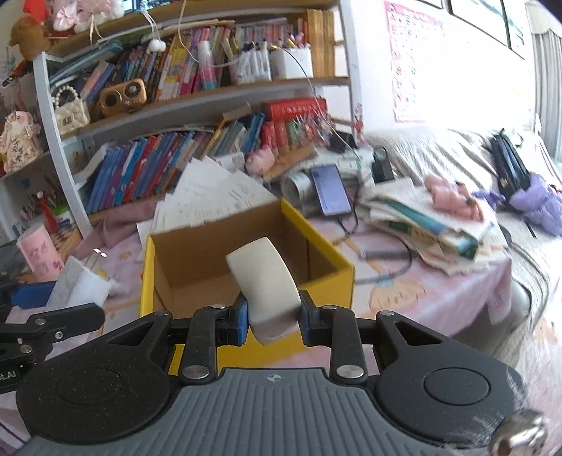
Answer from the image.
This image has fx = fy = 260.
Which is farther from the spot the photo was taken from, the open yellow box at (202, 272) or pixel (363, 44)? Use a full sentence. Between the open yellow box at (202, 272) and pixel (363, 44), the object deeper in the scene is pixel (363, 44).
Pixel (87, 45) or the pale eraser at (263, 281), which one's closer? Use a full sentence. Of the pale eraser at (263, 281) and pixel (87, 45), the one in front from the camera's view is the pale eraser at (263, 281).
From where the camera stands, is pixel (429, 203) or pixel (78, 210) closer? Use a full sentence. Out of pixel (429, 203) and pixel (78, 210), closest to the camera is pixel (429, 203).
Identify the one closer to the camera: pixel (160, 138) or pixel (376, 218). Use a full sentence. In the depth comparison of pixel (160, 138) and pixel (376, 218), the closer one is pixel (376, 218).
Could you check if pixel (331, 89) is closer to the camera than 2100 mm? yes
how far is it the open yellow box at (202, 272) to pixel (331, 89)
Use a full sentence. In the real scene, the open yellow box at (202, 272) and pixel (331, 89) are separated by 940 mm, point to point.
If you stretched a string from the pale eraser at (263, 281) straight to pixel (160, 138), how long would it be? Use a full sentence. A straight line from the pale eraser at (263, 281) to pixel (160, 138) would be 761 mm long.
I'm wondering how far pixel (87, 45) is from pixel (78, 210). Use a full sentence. The direct distance between pixel (78, 210) and pixel (87, 45) works out to 514 mm.
